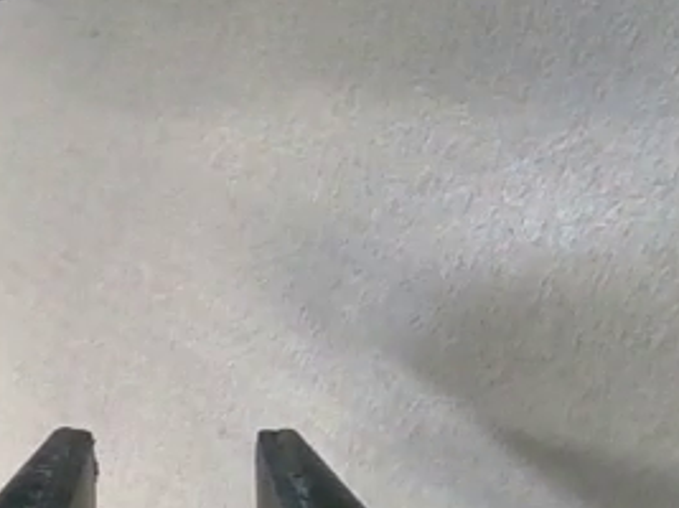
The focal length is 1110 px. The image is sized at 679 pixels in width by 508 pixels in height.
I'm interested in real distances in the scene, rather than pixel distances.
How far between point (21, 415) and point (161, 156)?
7.5 cm

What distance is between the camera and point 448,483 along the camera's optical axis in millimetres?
168

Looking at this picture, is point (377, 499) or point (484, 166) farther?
point (377, 499)

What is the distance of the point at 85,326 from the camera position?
214 mm

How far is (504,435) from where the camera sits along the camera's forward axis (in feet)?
0.528

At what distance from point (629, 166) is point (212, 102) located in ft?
0.232

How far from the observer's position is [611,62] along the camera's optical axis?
5.65 inches

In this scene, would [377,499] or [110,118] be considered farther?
[110,118]

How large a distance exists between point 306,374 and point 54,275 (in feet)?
0.212

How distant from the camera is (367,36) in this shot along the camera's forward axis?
0.164 meters

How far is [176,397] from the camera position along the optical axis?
201 millimetres

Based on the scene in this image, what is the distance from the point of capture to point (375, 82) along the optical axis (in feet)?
0.539

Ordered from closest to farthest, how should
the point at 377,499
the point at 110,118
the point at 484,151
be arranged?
the point at 484,151 → the point at 377,499 → the point at 110,118

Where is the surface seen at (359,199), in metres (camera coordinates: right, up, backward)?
(0.002, 0.008, -0.169)

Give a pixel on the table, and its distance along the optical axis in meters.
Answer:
(166, 476), 0.206 meters

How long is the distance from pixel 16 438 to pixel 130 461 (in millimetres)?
38

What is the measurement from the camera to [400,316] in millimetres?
169

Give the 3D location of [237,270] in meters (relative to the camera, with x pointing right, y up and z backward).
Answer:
(-0.018, -0.003, -0.187)
